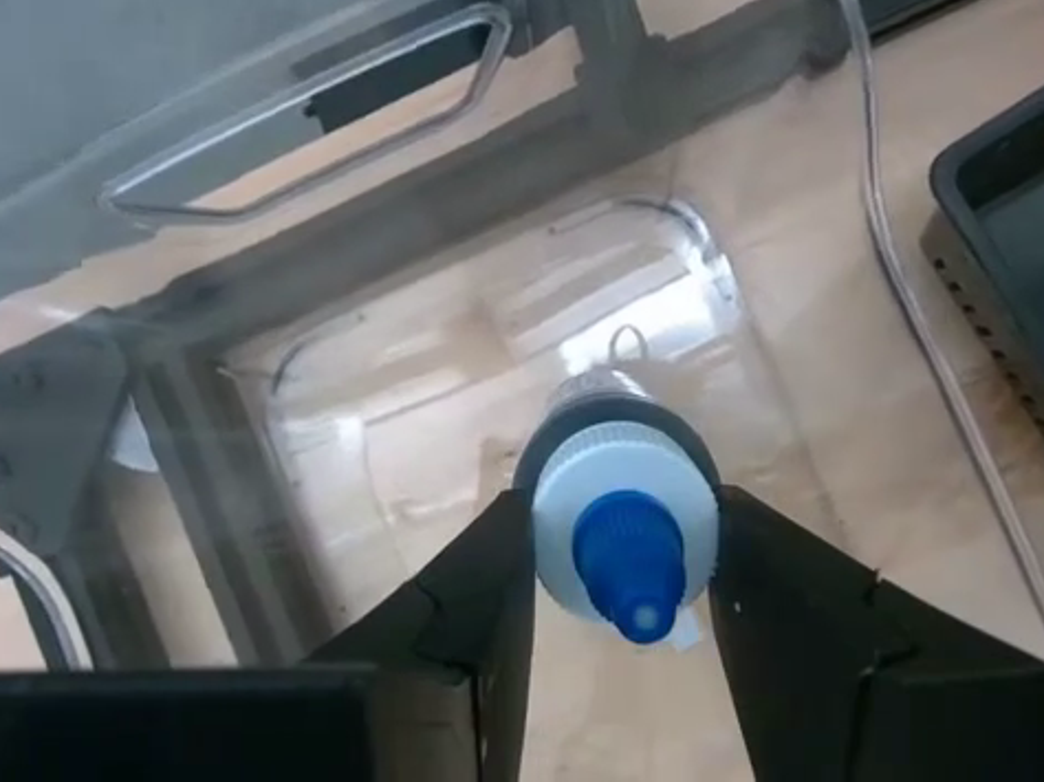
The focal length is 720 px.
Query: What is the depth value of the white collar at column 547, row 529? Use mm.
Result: 95 mm
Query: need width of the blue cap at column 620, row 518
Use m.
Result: 0.013 m
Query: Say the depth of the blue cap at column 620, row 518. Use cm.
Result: 8.8 cm
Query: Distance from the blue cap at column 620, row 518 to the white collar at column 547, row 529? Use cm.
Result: 1.2 cm
